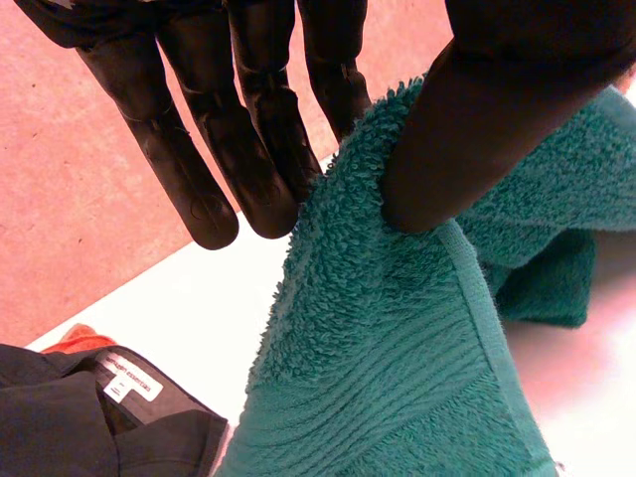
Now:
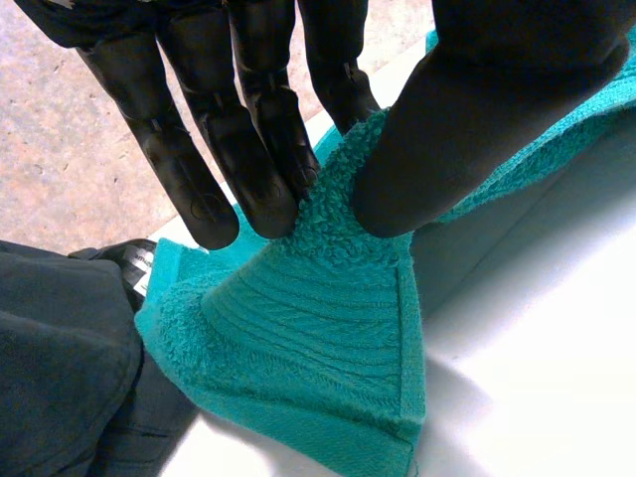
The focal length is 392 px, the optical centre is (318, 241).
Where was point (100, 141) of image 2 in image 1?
[70, 205]
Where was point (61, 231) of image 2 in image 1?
[18, 288]
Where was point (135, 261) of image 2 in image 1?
[107, 363]
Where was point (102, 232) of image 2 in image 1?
[61, 289]
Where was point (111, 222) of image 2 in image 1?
[71, 280]
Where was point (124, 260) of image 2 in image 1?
[96, 362]
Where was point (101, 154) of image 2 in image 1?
[69, 217]
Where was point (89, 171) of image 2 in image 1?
[55, 232]
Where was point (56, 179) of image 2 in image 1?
[19, 238]
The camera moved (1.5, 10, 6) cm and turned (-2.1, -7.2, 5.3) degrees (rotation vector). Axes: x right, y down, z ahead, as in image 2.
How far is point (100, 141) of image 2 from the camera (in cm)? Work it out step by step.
In image 1: (70, 205)
Lens distortion: small
Without the rotation = (70, 205) rotated by (2.1, 7.2, -5.3) degrees = (131, 213)
Parallax in y = 213 - 141 = 72 px
Pixels from centre = 213 - 241 = -28 px
Depth = (focal length × move down - pixels from centre × move ahead) / parallax = (392 × 10 - (-28) × 6) / 72 = (3920 - (-168)) / 72 = 4088 / 72 = 56.8 cm
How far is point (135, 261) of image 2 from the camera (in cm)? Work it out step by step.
In image 1: (107, 363)
Lens distortion: small
Without the rotation = (107, 363) rotated by (2.1, 7.2, -5.3) degrees = (179, 357)
Parallax in y = 357 - 261 = 96 px
Pixels from centre = 357 - 241 = 116 px
Depth = (focal length × move down - pixels from centre × move ahead) / parallax = (392 × 10 - 116 × 6) / 96 = (3920 - 696) / 96 = 3224 / 96 = 33.6 cm
